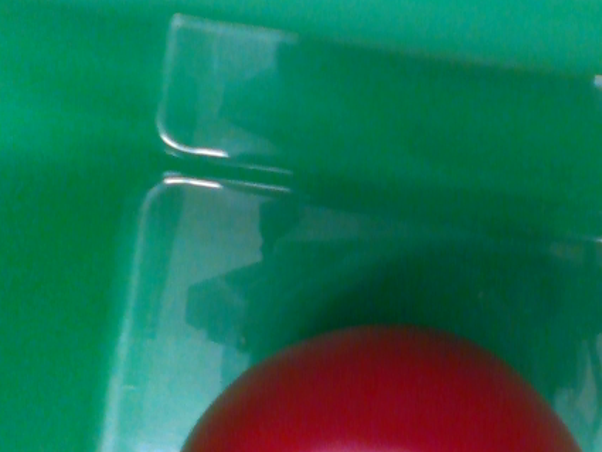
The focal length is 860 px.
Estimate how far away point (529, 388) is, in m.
0.147
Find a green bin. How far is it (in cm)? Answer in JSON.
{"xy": [394, 128], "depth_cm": 18.1}
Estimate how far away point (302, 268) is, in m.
0.186
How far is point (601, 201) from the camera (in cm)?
18.1
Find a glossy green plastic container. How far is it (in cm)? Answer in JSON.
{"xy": [54, 285], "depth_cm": 16.4}
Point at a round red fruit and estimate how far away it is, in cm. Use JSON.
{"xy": [381, 441], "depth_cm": 12.4}
